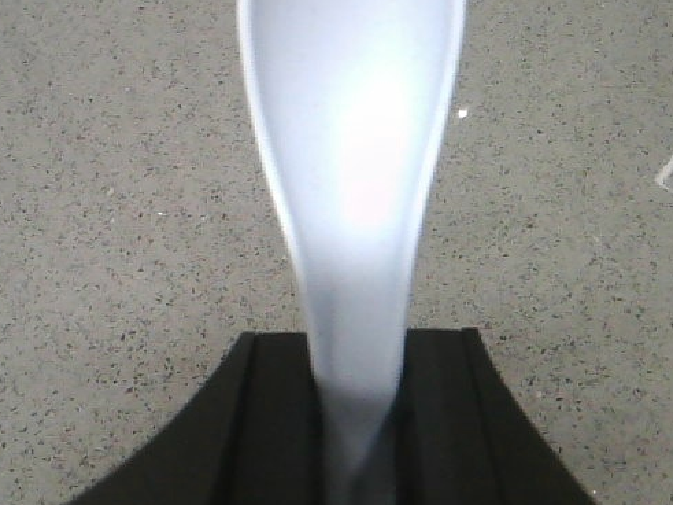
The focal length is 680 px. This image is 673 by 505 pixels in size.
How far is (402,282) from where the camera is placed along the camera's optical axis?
0.328 ft

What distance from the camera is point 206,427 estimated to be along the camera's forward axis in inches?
3.40

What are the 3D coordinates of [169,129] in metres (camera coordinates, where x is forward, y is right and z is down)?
(0.423, -0.104, -0.077)

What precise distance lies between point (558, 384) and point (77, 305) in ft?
0.855

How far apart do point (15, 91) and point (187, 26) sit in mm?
116

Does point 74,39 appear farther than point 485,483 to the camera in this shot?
Yes

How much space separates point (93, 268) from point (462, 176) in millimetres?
220

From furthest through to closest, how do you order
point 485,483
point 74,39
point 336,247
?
1. point 74,39
2. point 336,247
3. point 485,483

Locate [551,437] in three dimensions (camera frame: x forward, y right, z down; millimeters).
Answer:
(347, 108, 92)

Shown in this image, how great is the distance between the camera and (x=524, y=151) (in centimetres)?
41.2

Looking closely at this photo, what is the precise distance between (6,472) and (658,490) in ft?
1.041

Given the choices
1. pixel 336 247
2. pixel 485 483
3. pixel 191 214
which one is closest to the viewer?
pixel 485 483

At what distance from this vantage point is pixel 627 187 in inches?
15.76

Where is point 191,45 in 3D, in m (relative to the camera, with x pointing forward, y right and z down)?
(0.449, -0.097, -0.138)

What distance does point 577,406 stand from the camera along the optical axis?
0.352m

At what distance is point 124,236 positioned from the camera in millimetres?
395

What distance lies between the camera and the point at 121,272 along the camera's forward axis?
1.267 feet

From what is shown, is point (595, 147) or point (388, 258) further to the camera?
point (595, 147)

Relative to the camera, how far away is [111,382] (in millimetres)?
363

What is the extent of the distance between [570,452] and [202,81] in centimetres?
30.7

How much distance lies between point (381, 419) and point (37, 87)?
412 millimetres

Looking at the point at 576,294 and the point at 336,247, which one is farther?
the point at 576,294

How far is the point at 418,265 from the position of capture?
38.4cm
